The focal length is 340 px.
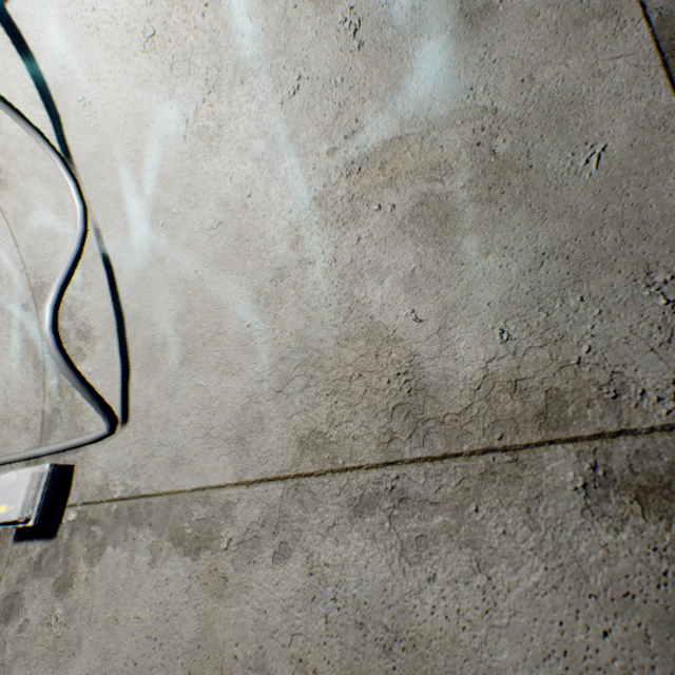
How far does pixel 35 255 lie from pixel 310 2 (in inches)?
65.7

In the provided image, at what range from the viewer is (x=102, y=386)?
147 cm

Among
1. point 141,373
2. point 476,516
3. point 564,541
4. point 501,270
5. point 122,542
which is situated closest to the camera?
point 564,541

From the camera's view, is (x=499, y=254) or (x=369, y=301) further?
(x=369, y=301)

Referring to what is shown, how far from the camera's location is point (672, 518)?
61cm

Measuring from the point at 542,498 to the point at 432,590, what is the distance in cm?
30

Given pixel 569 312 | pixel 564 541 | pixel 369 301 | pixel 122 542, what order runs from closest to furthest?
pixel 564 541, pixel 569 312, pixel 369 301, pixel 122 542

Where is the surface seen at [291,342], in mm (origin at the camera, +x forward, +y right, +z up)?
(1108, -151, -16)

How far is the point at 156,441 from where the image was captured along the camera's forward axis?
4.13 ft

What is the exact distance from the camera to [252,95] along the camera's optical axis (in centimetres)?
117

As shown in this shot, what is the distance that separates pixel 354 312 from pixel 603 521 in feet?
2.42

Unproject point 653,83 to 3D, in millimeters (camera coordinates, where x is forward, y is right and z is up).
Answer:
(796, 745, 599)

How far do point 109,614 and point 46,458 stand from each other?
832 millimetres

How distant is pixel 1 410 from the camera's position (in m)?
1.78

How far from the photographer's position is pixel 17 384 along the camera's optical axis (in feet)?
5.73

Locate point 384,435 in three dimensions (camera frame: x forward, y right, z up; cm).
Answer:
(90, 13, -26)

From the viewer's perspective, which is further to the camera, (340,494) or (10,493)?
(10,493)

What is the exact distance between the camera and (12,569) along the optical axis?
53.1 inches

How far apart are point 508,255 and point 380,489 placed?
2.26 feet

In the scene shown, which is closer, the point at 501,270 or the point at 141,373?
the point at 501,270

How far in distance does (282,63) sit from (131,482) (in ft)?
5.13

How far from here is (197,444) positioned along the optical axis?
1.17 metres

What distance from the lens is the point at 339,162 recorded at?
1095 mm
